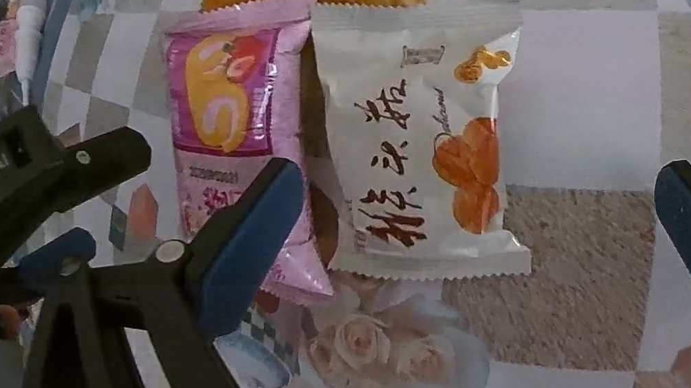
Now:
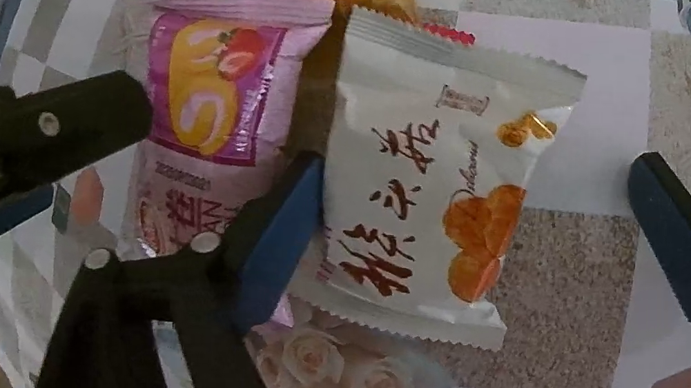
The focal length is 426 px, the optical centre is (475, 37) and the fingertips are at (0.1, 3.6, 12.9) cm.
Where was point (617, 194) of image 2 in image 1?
[635, 172]
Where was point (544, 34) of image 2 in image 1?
[552, 24]
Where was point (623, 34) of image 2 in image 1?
[630, 18]
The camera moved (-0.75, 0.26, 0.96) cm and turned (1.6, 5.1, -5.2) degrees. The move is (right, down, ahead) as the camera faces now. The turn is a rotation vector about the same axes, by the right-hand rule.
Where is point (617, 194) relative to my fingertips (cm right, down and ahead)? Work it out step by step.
Match in image 1: (635, 172)
Lens distortion: noticeable, but triangulation still works here
Without the rotation = (635, 172) rotated by (-1.6, -5.1, 5.2) degrees = (581, 193)
Shift in x = 581 - 617 = -36 px
Pixels from centre = 581 - 475 = 106 px
Depth = (focal length * move right - pixels from centre * move ahead) / shift = (426 * (-0.75) - 106 * 0.96) / (-36) = (-319.5 - 101.76) / (-36) = -421.26 / (-36) = 11.7 cm
Right of the camera ~ 4.3 cm
Down from the camera ~ 4.7 cm
From the fingertips = (right, down, depth) - fingertips = (4.3, 4.7, 11.7) - (0.1, 3.6, 12.9) = (4.2, 1.1, -1.2) cm
Between the fingers? maybe
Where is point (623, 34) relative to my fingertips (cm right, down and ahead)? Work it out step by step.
Match in image 1: (630, 18)
Lens distortion: small
Without the rotation = (630, 18) rotated by (-1.6, -5.1, 5.2) degrees = (589, 42)
Shift in x = 589 - 623 = -34 px
Pixels from centre = 589 - 475 = 114 px
Depth = (focal length * move right - pixels from centre * move ahead) / shift = (426 * (-0.75) - 114 * 0.96) / (-34) = (-319.5 - 109.44) / (-34) = -428.94 / (-34) = 12.6 cm
Right of the camera ~ 4.6 cm
Down from the camera ~ -0.1 cm
From the fingertips = (right, down, depth) - fingertips = (4.6, -0.1, 12.6) - (0.1, 3.6, 12.9) = (4.5, -3.7, -0.3) cm
Between the fingers? no
